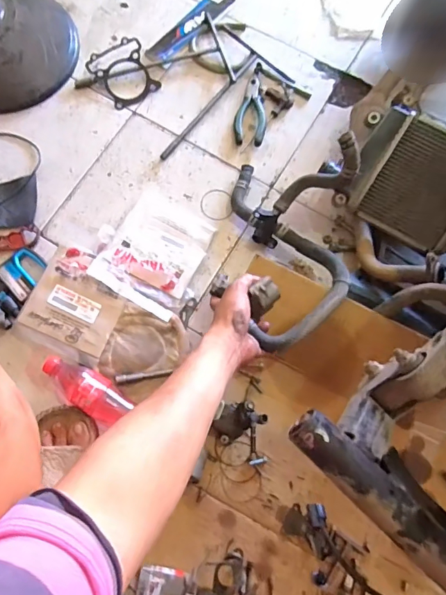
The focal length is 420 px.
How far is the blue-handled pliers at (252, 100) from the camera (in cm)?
77.5
